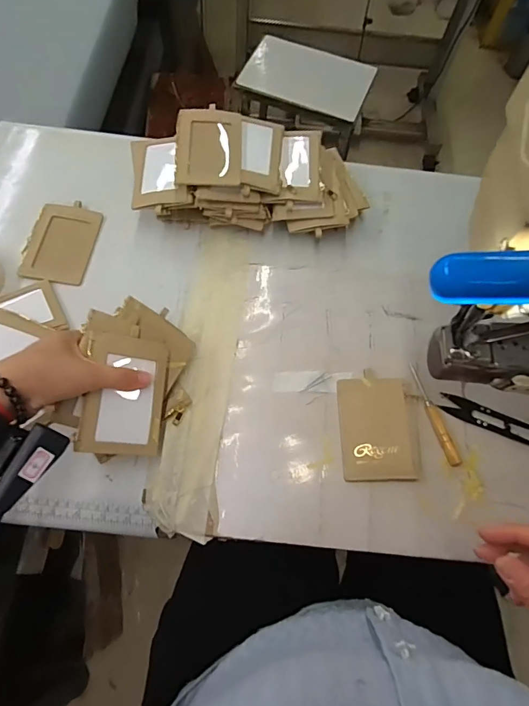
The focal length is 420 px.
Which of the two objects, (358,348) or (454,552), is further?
(358,348)

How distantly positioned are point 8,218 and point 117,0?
570 millimetres

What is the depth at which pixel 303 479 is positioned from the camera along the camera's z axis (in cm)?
43.1

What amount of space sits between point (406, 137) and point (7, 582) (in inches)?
69.30

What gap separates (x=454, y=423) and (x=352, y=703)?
0.298 meters

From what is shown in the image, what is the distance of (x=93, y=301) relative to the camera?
493 millimetres

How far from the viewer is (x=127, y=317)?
0.417 metres

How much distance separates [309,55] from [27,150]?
33.68 inches

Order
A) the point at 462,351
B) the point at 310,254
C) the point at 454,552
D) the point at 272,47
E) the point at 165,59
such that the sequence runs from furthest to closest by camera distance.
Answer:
1. the point at 165,59
2. the point at 272,47
3. the point at 310,254
4. the point at 454,552
5. the point at 462,351

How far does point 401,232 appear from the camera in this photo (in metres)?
0.563

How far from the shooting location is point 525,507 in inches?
17.19

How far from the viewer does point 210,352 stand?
1.583ft

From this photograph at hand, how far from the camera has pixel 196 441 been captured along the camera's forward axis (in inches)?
17.25

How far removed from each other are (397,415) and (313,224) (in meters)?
0.248

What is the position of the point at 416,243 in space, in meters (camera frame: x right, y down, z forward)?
(0.191, -0.138, 0.548)

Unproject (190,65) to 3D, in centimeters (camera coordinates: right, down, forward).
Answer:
(-24.9, -95.1, 144.9)

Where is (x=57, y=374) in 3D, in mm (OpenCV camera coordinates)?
(-167, 18, 338)

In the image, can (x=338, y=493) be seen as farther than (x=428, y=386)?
No

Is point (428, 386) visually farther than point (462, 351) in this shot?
Yes

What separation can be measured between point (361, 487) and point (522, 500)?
0.558 feet

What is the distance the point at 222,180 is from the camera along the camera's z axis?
0.489 metres

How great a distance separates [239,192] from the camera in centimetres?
49.4

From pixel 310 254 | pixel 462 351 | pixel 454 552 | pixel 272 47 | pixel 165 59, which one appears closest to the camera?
pixel 462 351
